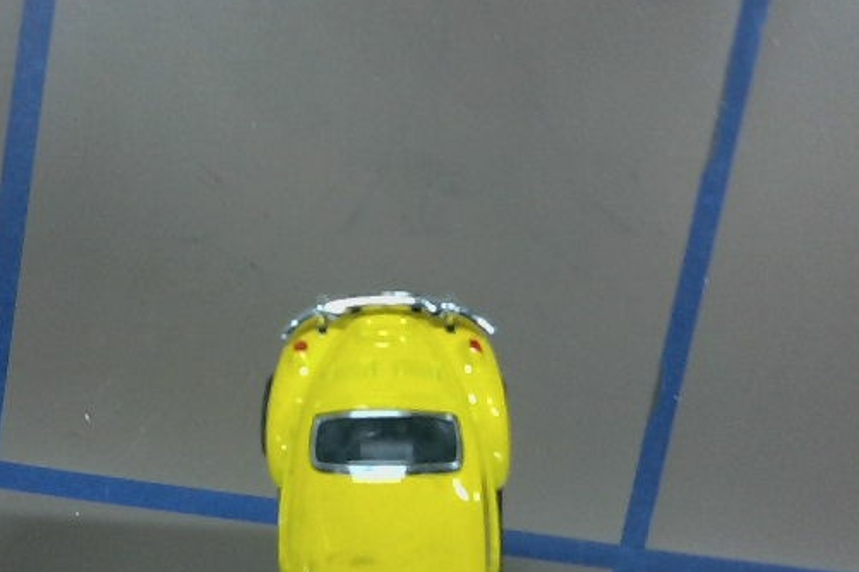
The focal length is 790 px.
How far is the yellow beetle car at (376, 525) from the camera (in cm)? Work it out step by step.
Real span: about 4.0 cm
Endpoints: (280, 525), (499, 525)
Apparent span = 499 - 280 = 219 px
Distance = focal length * real span / apparent span = 790 * 4.0 / 219 = 14.4 cm
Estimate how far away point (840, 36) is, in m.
0.28
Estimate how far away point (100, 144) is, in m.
0.26
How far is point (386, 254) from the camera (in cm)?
27.5
